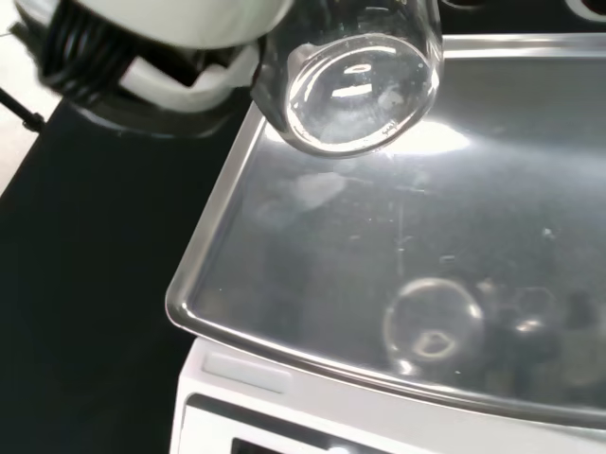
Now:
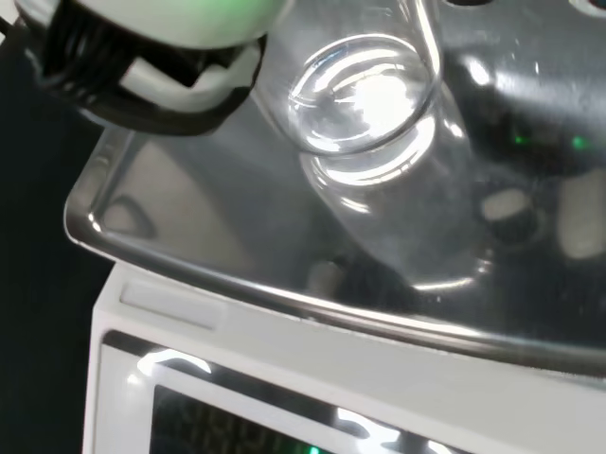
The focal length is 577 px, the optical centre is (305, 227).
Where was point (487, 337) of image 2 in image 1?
[492, 399]
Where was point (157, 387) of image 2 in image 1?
[234, 439]
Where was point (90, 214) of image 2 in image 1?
[183, 302]
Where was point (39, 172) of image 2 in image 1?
[91, 253]
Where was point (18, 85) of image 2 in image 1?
[66, 175]
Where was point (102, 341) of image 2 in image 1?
[186, 403]
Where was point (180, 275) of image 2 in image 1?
[262, 352]
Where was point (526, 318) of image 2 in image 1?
[518, 386]
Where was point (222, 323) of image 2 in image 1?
[288, 388]
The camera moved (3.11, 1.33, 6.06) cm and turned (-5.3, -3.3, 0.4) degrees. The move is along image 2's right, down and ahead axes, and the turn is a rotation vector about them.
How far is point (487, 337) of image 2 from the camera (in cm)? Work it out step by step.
Match in image 1: (492, 399)
Lens distortion: small
Without the rotation = (492, 399) rotated by (5.3, 3.3, -0.4) degrees = (526, 344)
Parallax in x = 526 - 487 = 39 px
Pixels from centre = 526 - 305 = 221 px
Depth = (focal length · move right - pixels from centre · move ahead) / parallax = (577 · 3.11 - 221 · 6.06) / 39 = (1794.47 - 1339.26) / 39 = 455.21 / 39 = 11.7 cm
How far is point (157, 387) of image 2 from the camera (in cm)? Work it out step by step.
Match in image 1: (234, 439)
Lens distortion: small
Without the rotation = (234, 439) rotated by (5.3, 3.3, -0.4) degrees = (270, 380)
Parallax in x = 270 - 157 = 113 px
Pixels from centre = 270 - 305 = -35 px
Depth = (focal length · move right - pixels from centre · move ahead) / parallax = (577 · 3.11 - (-35) · 6.06) / 113 = (1794.47 - (-212.1)) / 113 = 2006.57 / 113 = 17.8 cm
